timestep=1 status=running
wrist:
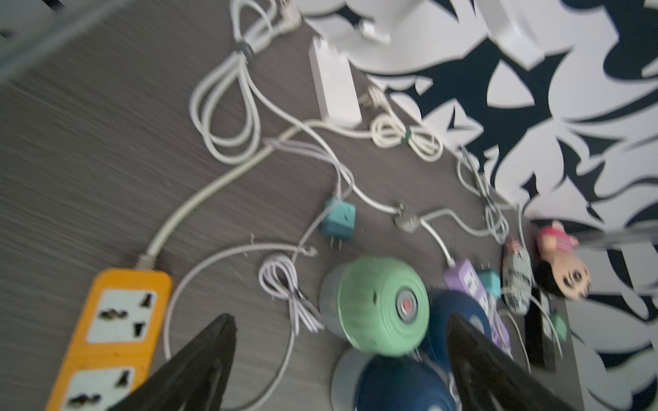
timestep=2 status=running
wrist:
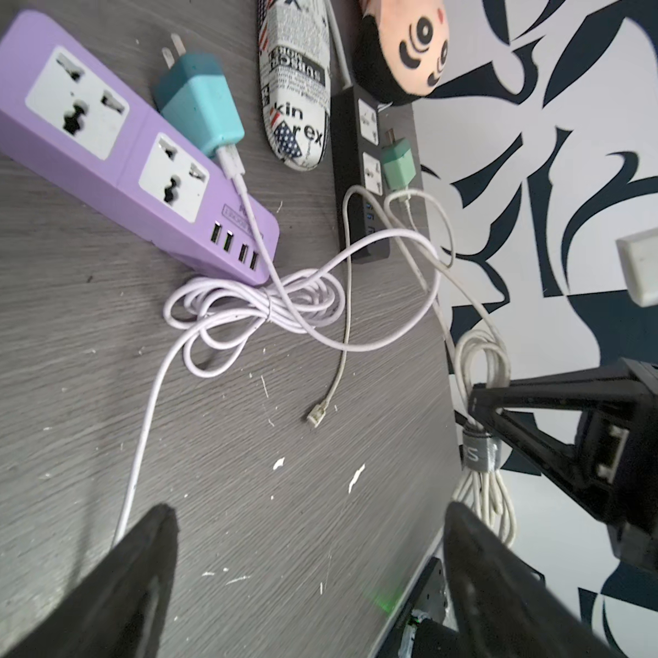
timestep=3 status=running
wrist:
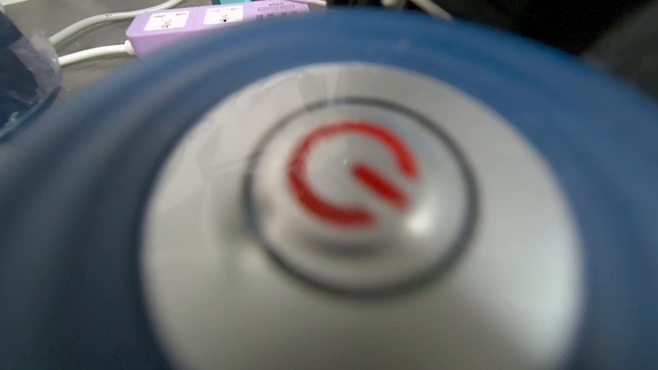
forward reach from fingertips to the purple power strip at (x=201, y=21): 19.6 cm.
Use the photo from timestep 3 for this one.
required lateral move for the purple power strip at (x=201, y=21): Left.
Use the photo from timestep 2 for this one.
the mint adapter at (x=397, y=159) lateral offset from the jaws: Right: 11.0 cm.
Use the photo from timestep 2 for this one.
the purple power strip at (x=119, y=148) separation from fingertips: 16.9 cm.
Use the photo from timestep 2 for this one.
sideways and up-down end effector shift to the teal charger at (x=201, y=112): Left: 5.4 cm, up: 9.1 cm.
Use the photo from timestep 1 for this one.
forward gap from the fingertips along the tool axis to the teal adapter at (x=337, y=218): 20.0 cm.
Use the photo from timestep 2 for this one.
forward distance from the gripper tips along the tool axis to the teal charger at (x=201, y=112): 16.4 cm.
